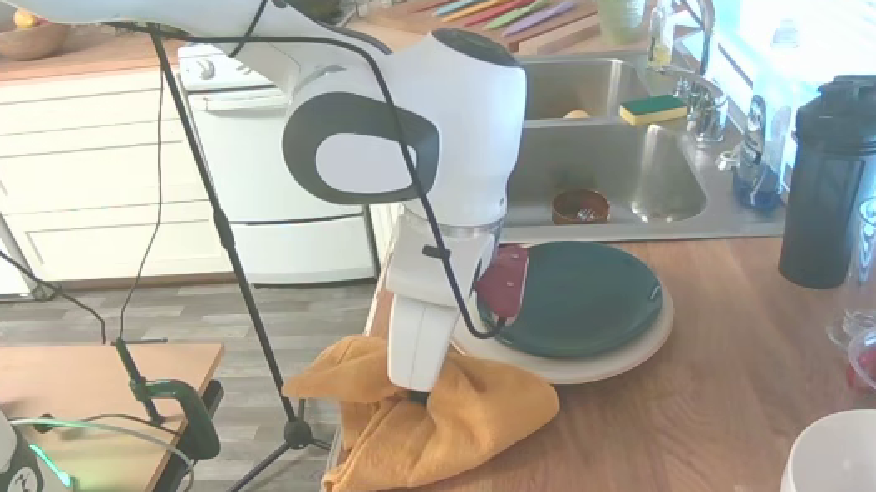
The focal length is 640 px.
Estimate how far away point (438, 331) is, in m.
0.479
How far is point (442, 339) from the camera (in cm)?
48.0
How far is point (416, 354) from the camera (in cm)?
48.8
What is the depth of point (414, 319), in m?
0.481
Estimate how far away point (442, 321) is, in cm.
47.9
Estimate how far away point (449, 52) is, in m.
0.438
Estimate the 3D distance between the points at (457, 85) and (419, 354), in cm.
20.0
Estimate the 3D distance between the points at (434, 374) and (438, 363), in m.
0.011
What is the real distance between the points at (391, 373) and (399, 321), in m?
0.046
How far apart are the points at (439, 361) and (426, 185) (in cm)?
13.4
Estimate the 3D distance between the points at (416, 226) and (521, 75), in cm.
13.8
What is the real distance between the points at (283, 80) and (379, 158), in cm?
15.2
